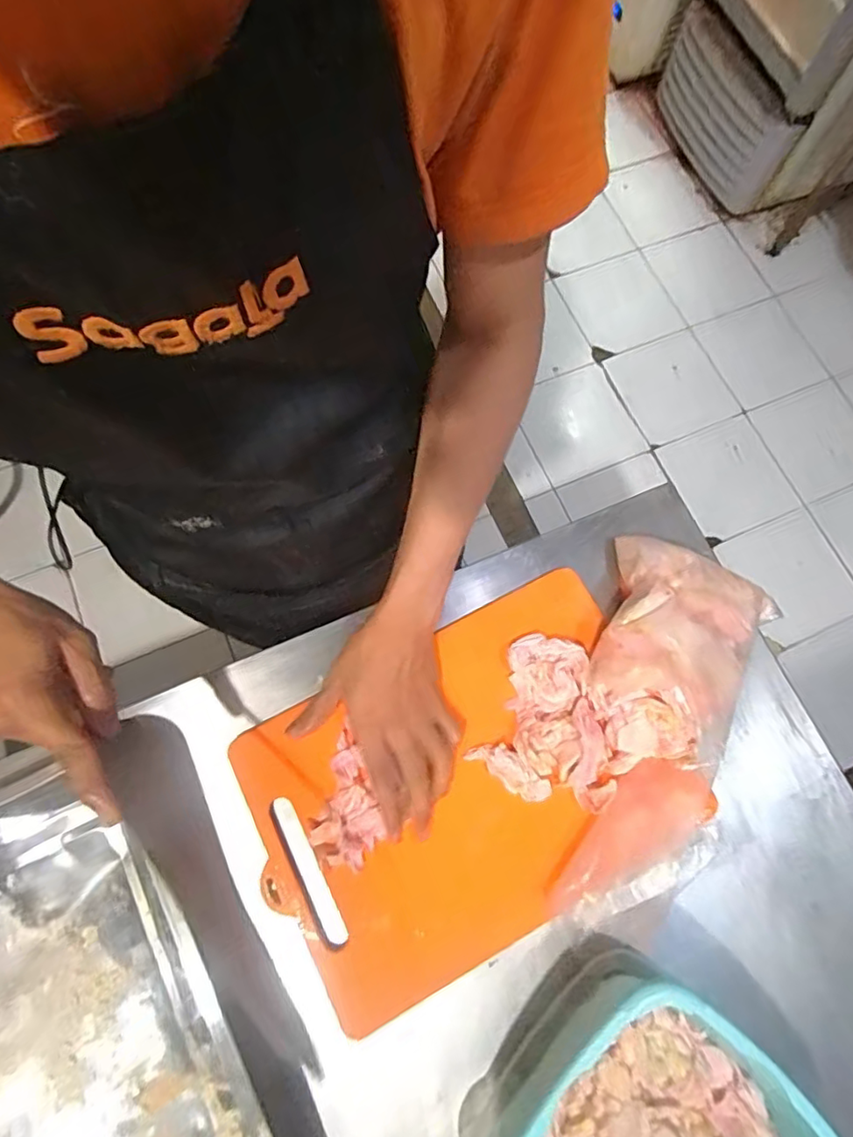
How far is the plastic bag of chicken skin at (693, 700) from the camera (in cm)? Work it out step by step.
Endpoints: (658, 539), (584, 910)
True size ≈ 31.0 cm
Size in the image = sqrt((658 - 584)^2 + (910 - 539)^2) = 378 px
Focal length ≈ 570 px
Depth = focal length * true size / size in the image = 570 * 31.0 / 378 = 46.7 cm
